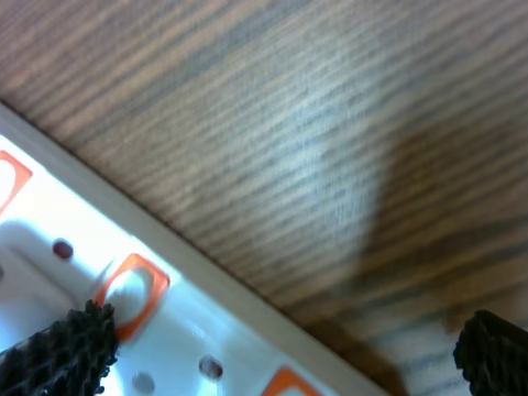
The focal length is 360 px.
remaining TCP advance to the orange-red switch at (131, 292) in cm? Format: JSON -> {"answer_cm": 0.9}
Tell me the sideways distance I'd have to cover to line up with the orange-red switch at (131, 292). Answer in cm. Format: JSON Count right as positive. -> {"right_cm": -4.6}
Robot, how far up or down in your own frame do you need to shift to line up with the orange-red switch at (131, 292) in cm? Format: JSON Count down as positive. -> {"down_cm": -0.4}
